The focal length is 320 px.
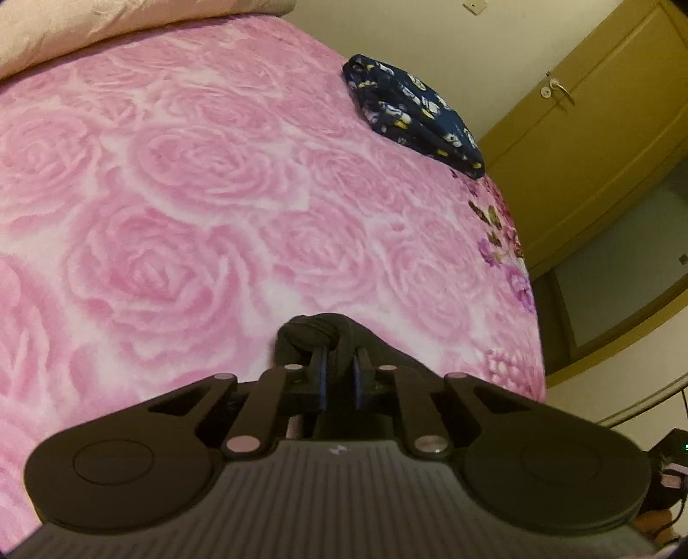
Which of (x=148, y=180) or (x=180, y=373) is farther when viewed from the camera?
(x=148, y=180)

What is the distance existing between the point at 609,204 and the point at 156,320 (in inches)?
73.98

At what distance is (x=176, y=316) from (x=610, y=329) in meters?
2.826

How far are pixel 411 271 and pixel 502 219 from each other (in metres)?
0.428

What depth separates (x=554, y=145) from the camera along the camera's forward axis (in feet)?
3.854

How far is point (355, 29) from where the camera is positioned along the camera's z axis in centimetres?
123.5

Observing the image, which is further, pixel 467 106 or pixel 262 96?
pixel 467 106

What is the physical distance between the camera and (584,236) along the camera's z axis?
55.01 inches

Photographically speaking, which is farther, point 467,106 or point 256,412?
point 467,106

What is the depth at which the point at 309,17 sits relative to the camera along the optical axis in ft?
4.033

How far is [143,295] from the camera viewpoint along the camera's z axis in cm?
16.5

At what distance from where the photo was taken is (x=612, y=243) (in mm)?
2063

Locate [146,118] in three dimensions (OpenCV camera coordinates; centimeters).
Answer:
(-18.0, -14.7, 23.8)

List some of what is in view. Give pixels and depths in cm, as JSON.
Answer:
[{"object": "pink rose-patterned blanket", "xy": [194, 194], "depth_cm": 22.5}, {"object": "black garment", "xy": [318, 329], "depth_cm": 17.1}, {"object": "yellow wardrobe door", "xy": [594, 142], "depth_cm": 106.3}, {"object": "folded navy patterned garment", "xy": [413, 116], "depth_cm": 48.8}]

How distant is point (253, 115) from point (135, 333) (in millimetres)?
282

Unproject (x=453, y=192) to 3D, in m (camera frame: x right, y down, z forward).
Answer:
(0.202, -0.144, 0.525)

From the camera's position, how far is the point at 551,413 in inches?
2.40

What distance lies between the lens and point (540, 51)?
3.328 ft
